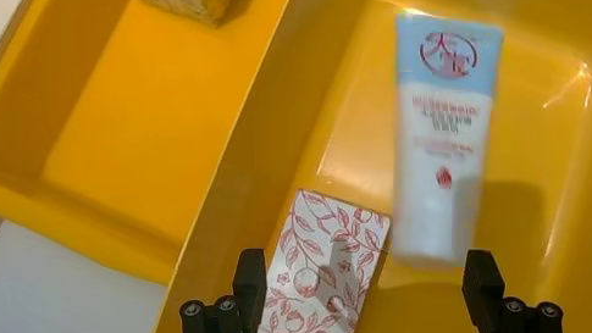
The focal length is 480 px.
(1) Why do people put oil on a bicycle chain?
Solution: Oil reduces friction and helps keep the chain from wearing out and rusting.
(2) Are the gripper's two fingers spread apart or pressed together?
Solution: The two fingers are spread wide apart.
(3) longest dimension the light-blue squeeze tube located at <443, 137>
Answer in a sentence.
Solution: The object referred to as the light-blue squeeze tube located at <443, 137> is roughly 14.0 cm long.
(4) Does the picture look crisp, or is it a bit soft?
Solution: It's a bit soft, with the printing on the tube looking blurred.
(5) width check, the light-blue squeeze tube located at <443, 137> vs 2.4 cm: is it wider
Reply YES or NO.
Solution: YES
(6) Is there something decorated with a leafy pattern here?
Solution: Yes, there is.
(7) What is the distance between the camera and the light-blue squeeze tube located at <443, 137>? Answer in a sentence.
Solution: Along the camera's viewing axis, the light-blue squeeze tube located at <443, 137> is 27.0 cm out.
